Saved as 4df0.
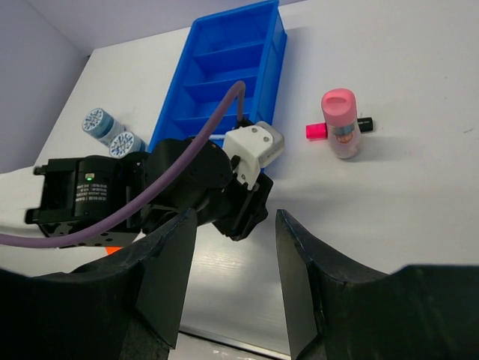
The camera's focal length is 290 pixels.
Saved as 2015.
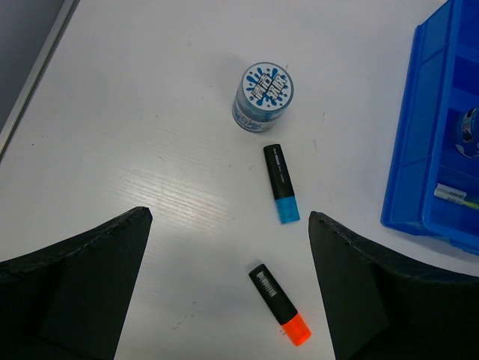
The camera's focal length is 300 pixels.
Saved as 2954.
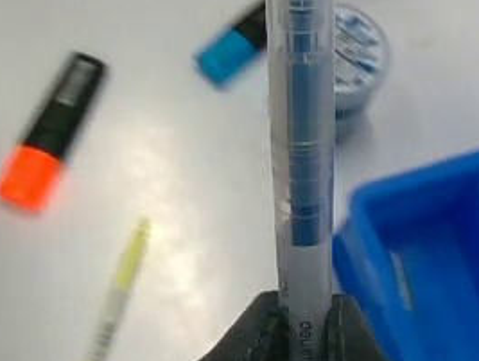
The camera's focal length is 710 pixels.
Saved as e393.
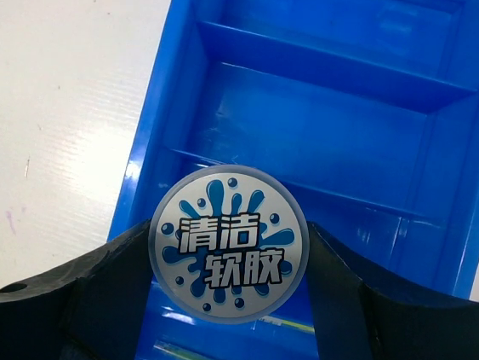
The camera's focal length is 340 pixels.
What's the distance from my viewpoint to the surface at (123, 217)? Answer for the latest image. 18.3 cm
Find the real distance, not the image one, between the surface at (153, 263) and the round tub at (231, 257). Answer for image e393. 3.1 cm
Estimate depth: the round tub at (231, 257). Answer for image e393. 13.0 cm
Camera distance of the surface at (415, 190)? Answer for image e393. 25.0 cm
